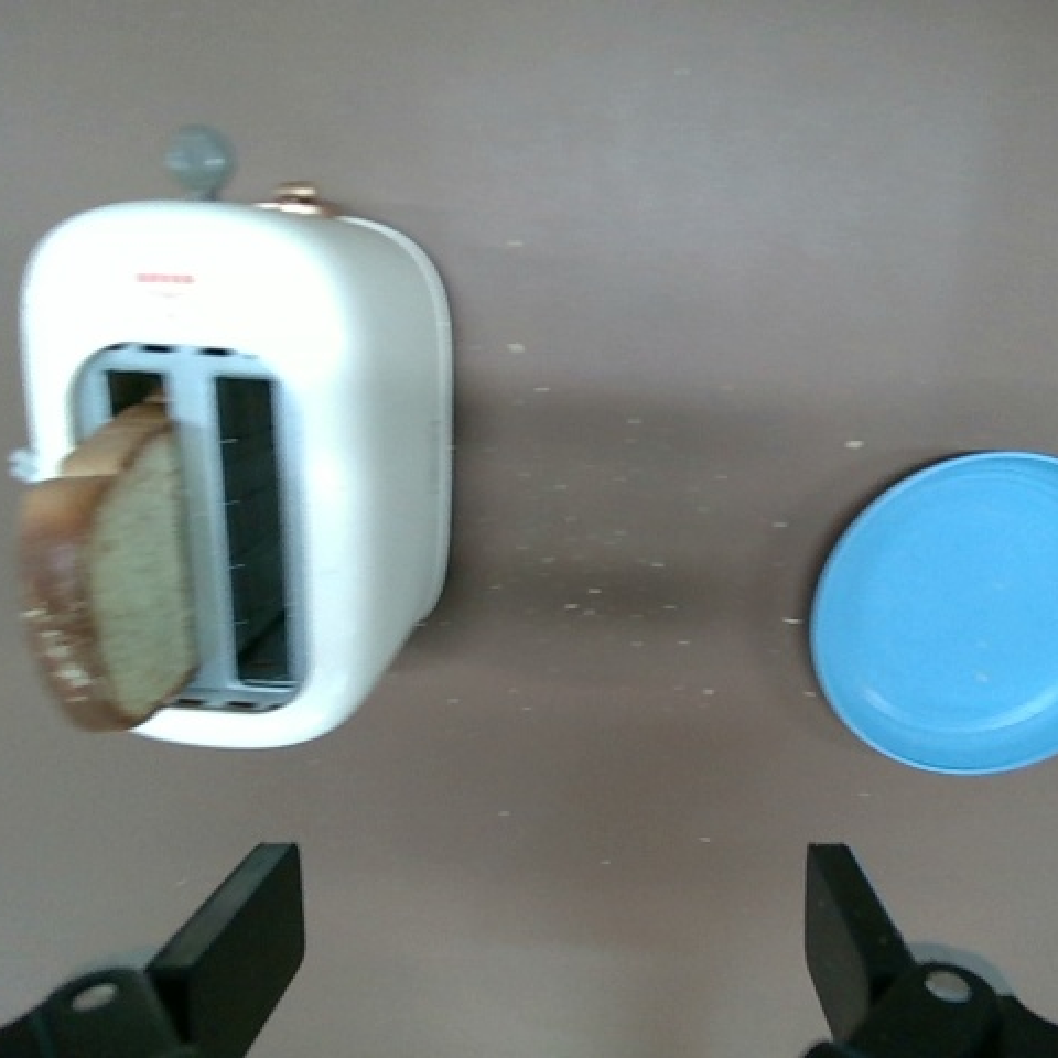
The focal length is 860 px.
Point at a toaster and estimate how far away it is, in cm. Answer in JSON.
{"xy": [287, 325], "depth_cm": 31.1}
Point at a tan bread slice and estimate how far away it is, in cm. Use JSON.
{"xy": [106, 583], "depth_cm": 28.1}
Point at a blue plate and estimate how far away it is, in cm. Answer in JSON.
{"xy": [992, 596], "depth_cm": 50.3}
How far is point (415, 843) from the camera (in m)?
0.568
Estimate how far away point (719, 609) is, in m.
0.515
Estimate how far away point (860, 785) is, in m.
0.549
